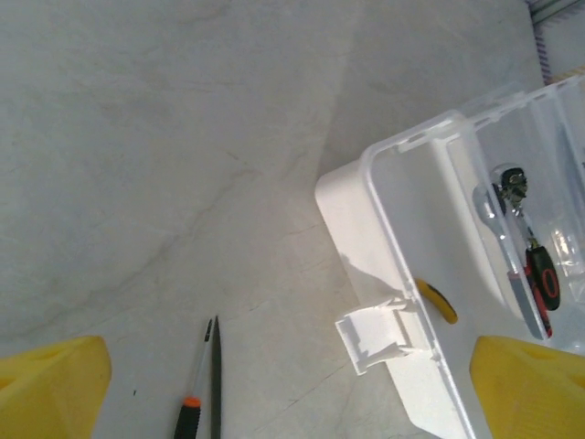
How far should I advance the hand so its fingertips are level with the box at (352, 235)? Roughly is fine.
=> 18 cm
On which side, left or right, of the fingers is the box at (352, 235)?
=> right
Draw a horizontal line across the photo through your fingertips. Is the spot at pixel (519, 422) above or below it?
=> below
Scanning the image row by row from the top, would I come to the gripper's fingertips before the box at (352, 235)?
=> no
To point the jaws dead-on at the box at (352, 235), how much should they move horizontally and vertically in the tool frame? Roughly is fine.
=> 5 cm right / 6 cm down
